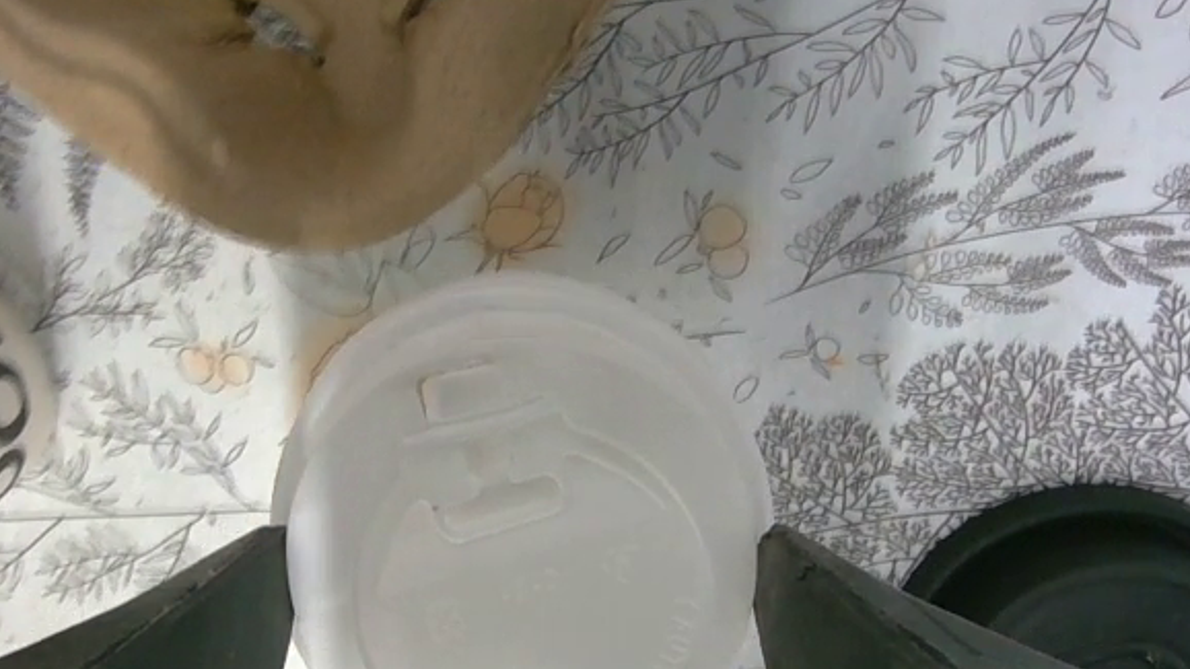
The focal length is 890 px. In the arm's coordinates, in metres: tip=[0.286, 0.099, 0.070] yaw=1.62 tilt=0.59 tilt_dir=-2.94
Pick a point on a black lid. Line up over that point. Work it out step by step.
Black lid: pixel (1092, 571)
Where the gripper would land: (522, 537)
Error right in the image: about 0.120 m
Error up in the image: about -0.027 m
Image right, in the arm's axes = (cos(yaw), sin(yaw)) = (cos(1.62), sin(1.62)) = (-0.049, 0.999)
Image up, in the arm's axes = (-sin(yaw), cos(yaw)) = (-0.999, -0.049)
Move = error right * image right + error up * image up = 0.120 * (-0.049, 0.999) + (-0.027) * (-0.999, -0.049) = (0.021, 0.121) m
Target = tip + move = (0.286, 0.099) + (0.021, 0.121) = (0.307, 0.220) m
Distance to move = sqrt(0.021^2 + 0.121^2) = 0.123 m
Lined up before moving (within 0.02 m)? 0.123 >= 0.02, so no
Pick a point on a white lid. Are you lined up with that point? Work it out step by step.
White lid: pixel (521, 480)
Where the gripper would land: (522, 537)
Error right in the image: about -0.001 m
Error up in the image: about 0.010 m
Image right, in the arm's axes = (cos(yaw), sin(yaw)) = (cos(1.62), sin(1.62)) = (-0.049, 0.999)
Image up, in the arm's axes = (-sin(yaw), cos(yaw)) = (-0.999, -0.049)
Move = error right * image right + error up * image up = -0.001 * (-0.049, 0.999) + 0.010 * (-0.999, -0.049) = (-0.010, -0.001) m
Target = tip + move = (0.286, 0.099) + (-0.010, -0.001) = (0.276, 0.098) m
Distance to move = sqrt((-0.010)^2 + (-0.001)^2) = 0.010 m
Lined up (within 0.02 m)? 0.010 < 0.02, so yes
